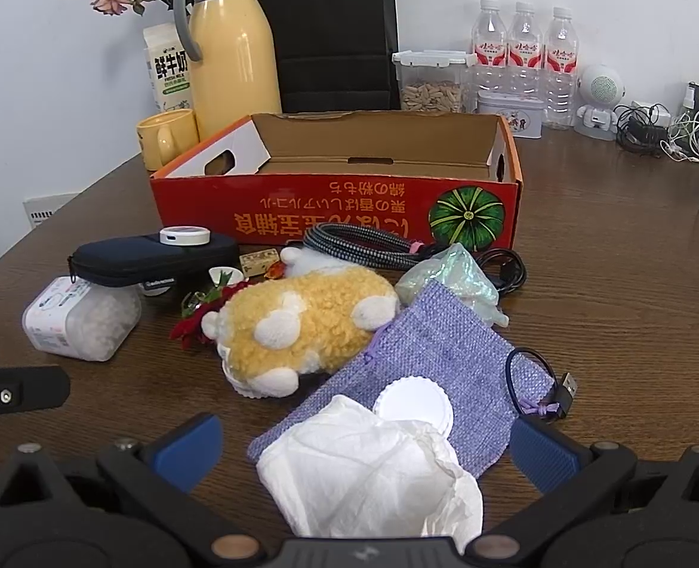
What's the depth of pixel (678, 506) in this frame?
5.0 centimetres
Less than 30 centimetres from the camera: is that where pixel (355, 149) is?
no
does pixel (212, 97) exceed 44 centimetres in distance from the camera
yes
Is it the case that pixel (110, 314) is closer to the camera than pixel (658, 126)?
yes
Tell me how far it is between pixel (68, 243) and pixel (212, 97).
30.0 centimetres
